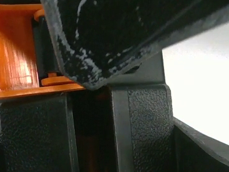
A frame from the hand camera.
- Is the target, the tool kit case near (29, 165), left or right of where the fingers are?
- left
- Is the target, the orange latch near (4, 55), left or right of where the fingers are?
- left
